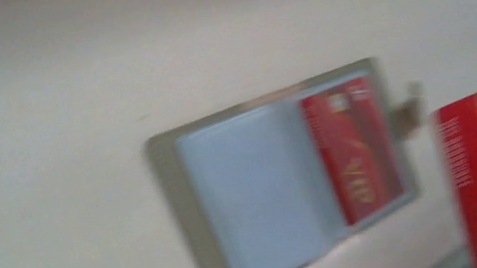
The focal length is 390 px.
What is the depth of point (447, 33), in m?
0.30
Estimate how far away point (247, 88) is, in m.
0.23
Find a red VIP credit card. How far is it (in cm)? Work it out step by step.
Location: (343, 116)
Edge pixels: (332, 88), (380, 208)
Size in pixels = sqrt((380 - 332)^2 + (208 - 88)^2) = 129 px
Physical size: about 8.5 cm
Depth = focal length * physical size / size in pixels = 390 * 8.5 / 129 = 25.7 cm
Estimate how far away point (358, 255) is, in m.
0.26
